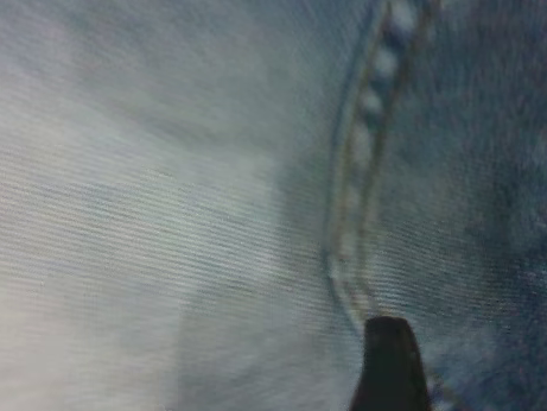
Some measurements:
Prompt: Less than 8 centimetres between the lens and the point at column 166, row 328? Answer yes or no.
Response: no

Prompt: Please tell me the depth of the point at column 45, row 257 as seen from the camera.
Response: 15.9 centimetres

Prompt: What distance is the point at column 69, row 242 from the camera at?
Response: 16.0 centimetres

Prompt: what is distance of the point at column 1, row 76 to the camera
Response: 15.6 centimetres

